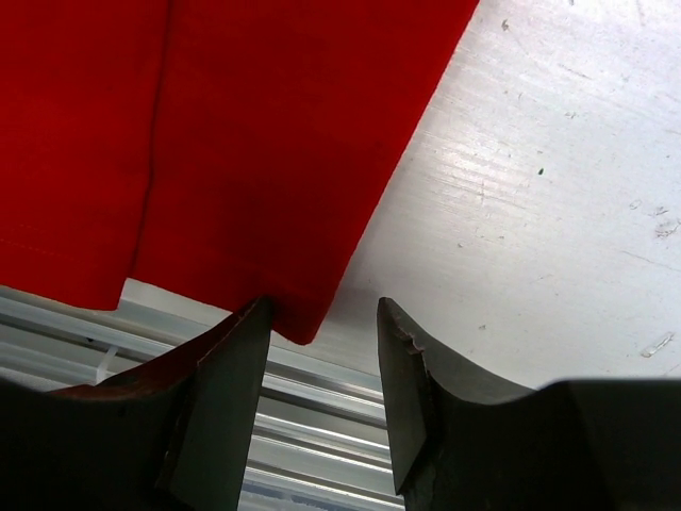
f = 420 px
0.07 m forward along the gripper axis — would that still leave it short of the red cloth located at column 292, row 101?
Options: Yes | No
No

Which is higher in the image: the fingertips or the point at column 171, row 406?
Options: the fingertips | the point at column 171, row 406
the fingertips

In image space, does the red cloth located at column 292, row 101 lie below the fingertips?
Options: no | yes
no

